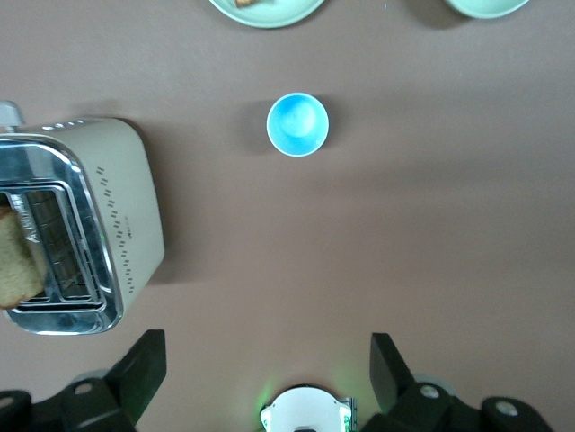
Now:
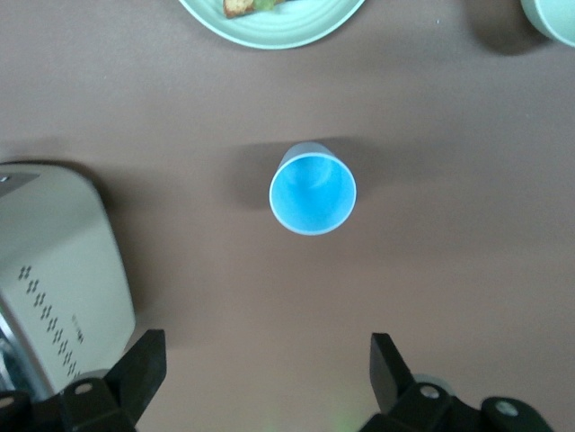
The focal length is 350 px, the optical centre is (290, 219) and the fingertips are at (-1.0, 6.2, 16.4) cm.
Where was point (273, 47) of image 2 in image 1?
[268, 25]
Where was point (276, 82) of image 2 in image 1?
[272, 53]
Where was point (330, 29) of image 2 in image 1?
[307, 11]
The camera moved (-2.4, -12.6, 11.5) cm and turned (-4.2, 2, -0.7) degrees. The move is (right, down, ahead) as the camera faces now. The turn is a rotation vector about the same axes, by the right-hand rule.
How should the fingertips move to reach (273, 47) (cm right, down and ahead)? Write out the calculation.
Match in image 1: (268, 25)
Lens distortion: small
Without the rotation = (268, 25) rotated by (4.2, -2, 0.7) degrees = (257, -11)
Shift in y = -11 - 47 = -58 px
Pixels from centre = -11 - 219 = -230 px
Depth = (focal length * move down - pixels from centre * move ahead) / shift = (350 * (-12.6) - (-230) * 11.5) / (-58) = (-4410 - (-2645)) / (-58) = -1765 / (-58) = 30.4 cm
Right of the camera ~ -1.5 cm
Down from the camera ~ -15.2 cm
Offset = (right, down, depth) - fingertips = (-1.5, -15.2, 30.4) - (-1.0, 6.2, 16.4) = (-0.5, -21.4, 14.0) cm
Between the fingers? no
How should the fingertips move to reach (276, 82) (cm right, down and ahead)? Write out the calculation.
Match in image 1: (272, 53)
Lens distortion: small
Without the rotation = (272, 53) rotated by (4.2, -2, 0.7) degrees = (261, 20)
Shift in y = 20 - 82 = -62 px
Pixels from centre = 20 - 219 = -199 px
Depth = (focal length * move down - pixels from centre * move ahead) / shift = (350 * (-12.6) - (-199) * 11.5) / (-62) = (-4410 - (-2288.5)) / (-62) = -2121.5 / (-62) = 34.2 cm
Right of the camera = (x - centre x) * depth / focal length = (276 - 290) * 34.2 / 350 = -1.4 cm
Down from the camera = (y - centre y) * depth / focal length = (82 - 219) * 34.2 / 350 = -13.4 cm
Offset = (right, down, depth) - fingertips = (-1.4, -13.4, 34.2) - (-1.0, 6.2, 16.4) = (-0.4, -19.6, 17.8) cm
Between the fingers? no
